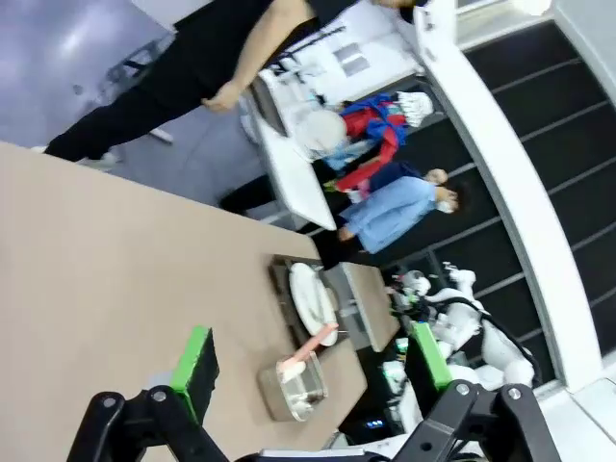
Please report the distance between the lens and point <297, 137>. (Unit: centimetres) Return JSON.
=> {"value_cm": 178.3}
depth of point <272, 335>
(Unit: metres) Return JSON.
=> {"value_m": 0.745}
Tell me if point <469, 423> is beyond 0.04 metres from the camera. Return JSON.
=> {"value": true}
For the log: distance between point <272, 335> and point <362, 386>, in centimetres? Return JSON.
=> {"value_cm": 53.7}
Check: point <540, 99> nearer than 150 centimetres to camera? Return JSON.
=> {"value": false}
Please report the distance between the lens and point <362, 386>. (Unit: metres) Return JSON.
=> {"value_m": 1.109}
